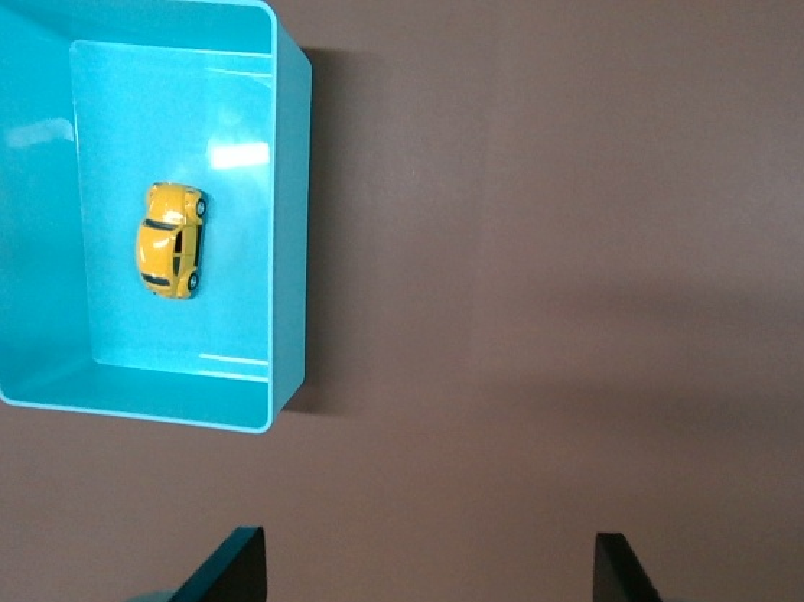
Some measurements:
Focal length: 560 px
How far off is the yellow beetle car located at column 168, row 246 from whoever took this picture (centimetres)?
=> about 49.0 cm
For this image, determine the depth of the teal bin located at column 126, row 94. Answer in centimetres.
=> about 49.3 cm
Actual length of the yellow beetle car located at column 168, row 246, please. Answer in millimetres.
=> about 101 mm
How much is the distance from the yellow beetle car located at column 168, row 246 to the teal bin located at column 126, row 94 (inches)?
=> about 5.6 in
